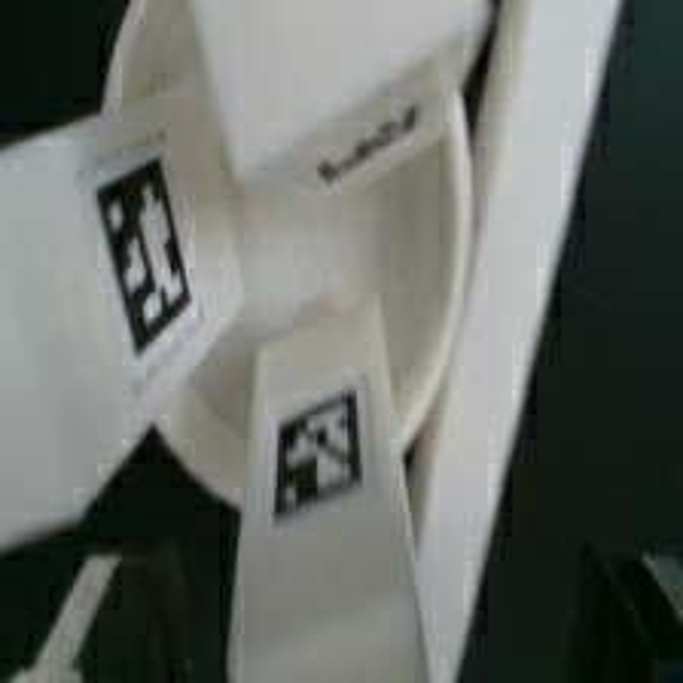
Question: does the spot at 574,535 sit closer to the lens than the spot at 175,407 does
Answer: no

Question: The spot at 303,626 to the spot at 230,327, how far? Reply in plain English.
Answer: ~3.3 in

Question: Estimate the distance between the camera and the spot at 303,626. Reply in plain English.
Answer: I'd say 3.5 in.

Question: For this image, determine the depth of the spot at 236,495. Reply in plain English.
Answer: That's 5.8 in.

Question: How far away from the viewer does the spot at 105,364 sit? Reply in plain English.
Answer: Approximately 3.5 in.

